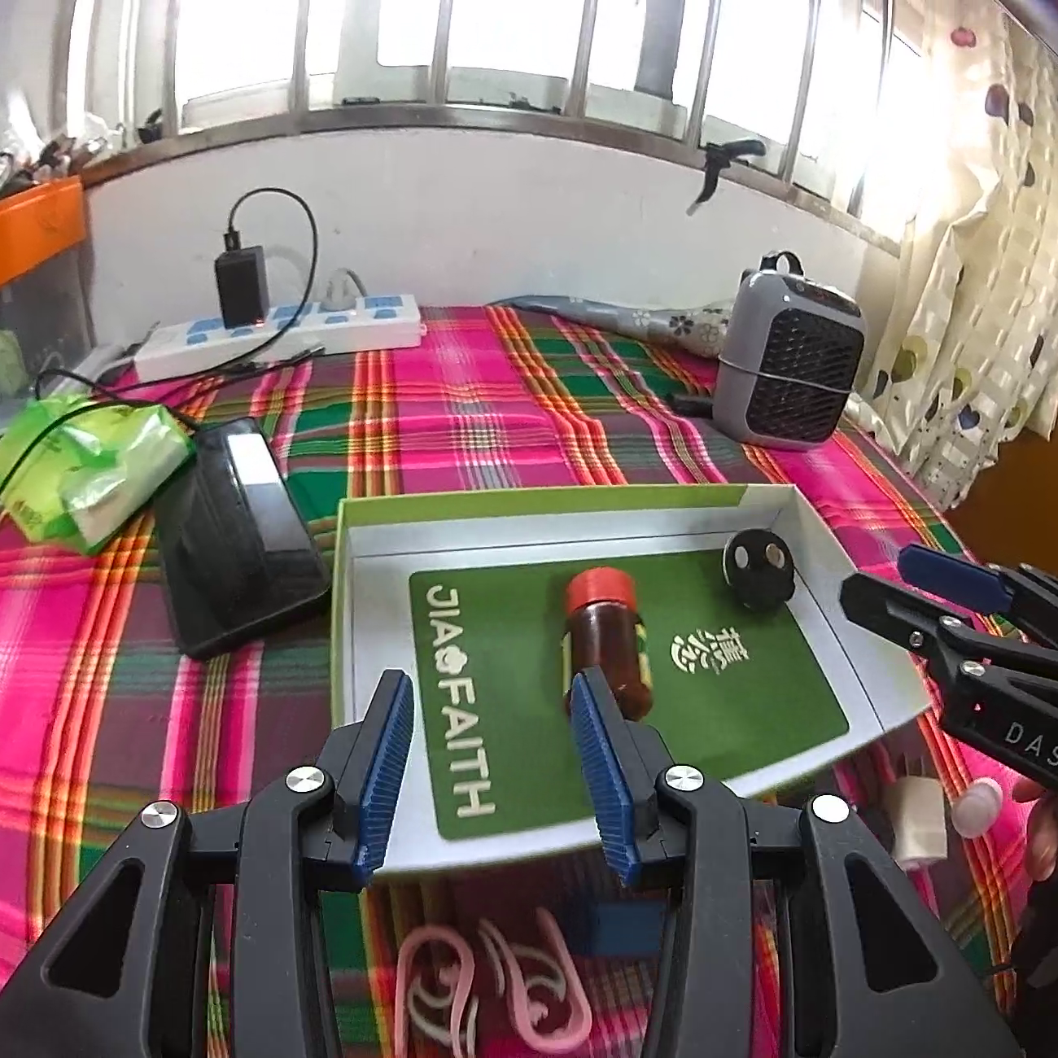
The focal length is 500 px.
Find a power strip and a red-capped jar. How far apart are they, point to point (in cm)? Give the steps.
Power strip: pixel (388, 321), depth ≈ 37.5 cm
Red-capped jar: pixel (605, 630), depth ≈ 17.2 cm
Offset in the image plane ≈ 25.0 cm
Depth offset = 37.5 - 17.2 = 20.3 cm
Distance = sqrt(offset in the image plane^2 + depth offset^2) = sqrt(25.0^2 + 20.3^2) = 32.2 cm
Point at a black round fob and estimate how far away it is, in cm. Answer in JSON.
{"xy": [758, 560], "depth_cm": 22.1}
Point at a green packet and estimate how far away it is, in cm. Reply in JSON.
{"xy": [89, 475], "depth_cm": 19.0}
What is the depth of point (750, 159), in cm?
38.8
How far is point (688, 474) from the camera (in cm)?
30.0
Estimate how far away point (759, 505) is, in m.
0.250
